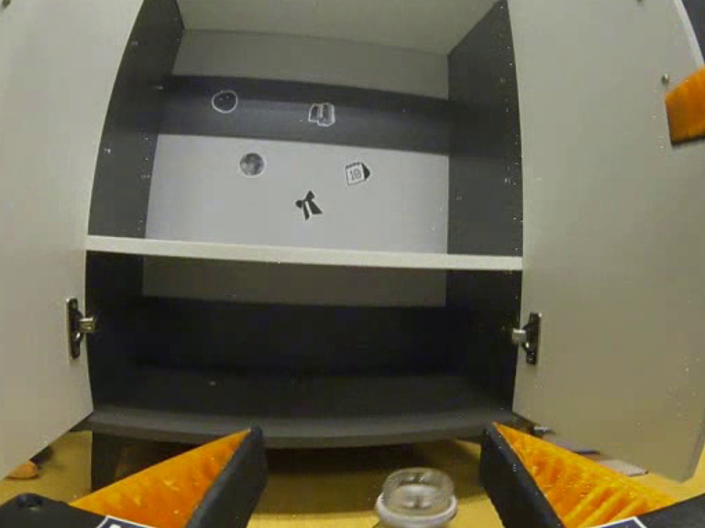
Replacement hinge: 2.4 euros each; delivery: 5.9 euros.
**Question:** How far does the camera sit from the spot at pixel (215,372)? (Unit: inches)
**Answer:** Looking through the camera, the spot at pixel (215,372) is about 23.0 inches away.

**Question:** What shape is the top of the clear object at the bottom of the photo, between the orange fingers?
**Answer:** Round

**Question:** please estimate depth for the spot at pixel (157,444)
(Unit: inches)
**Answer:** The distance from the camera to the spot at pixel (157,444) comes out to 21.3 inches.

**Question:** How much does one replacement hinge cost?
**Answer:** 2.4 euros

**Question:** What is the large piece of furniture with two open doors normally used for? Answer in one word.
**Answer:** Storage

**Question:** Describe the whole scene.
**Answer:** A cabinet with pale doors and a dark interior stands open, with a pale shelf across the middle and a few small black, white and grey pictures on the back of the upper part. Orange gripper fingers reach in from the bottom corners, and a small clear round object sits between them on a yellowish surface.

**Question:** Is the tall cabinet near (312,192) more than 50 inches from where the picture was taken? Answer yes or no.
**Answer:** No.

